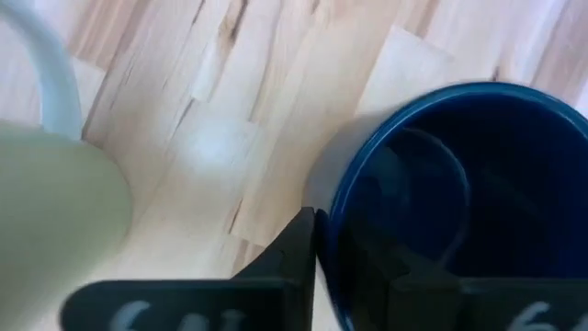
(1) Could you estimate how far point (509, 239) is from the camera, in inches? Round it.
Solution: Approximately 5in.
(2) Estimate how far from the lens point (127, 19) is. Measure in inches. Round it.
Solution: Approximately 6in.
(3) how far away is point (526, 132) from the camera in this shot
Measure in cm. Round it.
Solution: Approximately 10cm.
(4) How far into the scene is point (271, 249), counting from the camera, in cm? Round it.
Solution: Approximately 7cm.
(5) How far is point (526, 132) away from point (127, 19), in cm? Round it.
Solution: Approximately 18cm.
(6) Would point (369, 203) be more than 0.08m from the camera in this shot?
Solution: Yes.
